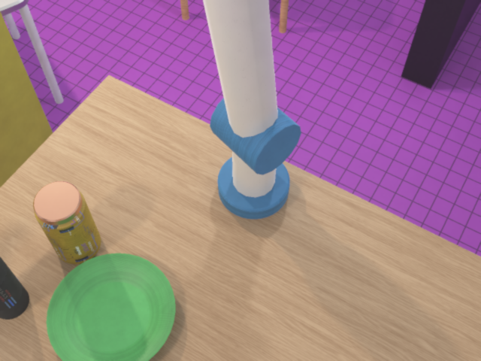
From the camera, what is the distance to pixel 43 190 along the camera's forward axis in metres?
0.95

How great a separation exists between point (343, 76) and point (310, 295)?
4.359ft

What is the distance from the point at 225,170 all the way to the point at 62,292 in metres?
0.35

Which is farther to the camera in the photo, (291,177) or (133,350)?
(291,177)

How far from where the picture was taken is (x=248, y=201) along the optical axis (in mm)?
1073

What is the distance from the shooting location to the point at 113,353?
0.96m

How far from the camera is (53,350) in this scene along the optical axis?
0.97 m

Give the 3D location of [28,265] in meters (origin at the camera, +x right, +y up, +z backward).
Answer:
(-0.364, -0.146, -1.046)

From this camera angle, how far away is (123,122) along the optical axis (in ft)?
3.98

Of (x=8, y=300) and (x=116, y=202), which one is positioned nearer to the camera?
(x=8, y=300)

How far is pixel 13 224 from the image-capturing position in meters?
1.09

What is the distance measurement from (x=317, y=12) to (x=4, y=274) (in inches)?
70.48

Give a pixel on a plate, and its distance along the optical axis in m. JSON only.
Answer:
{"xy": [111, 310], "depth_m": 0.997}

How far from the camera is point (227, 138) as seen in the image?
0.95 metres

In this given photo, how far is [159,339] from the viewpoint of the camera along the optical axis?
0.95m

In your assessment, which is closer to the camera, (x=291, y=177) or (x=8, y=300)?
(x=8, y=300)

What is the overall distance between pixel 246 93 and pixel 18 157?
3.357 feet

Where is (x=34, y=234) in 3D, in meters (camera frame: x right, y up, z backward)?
(-0.366, -0.095, -1.078)
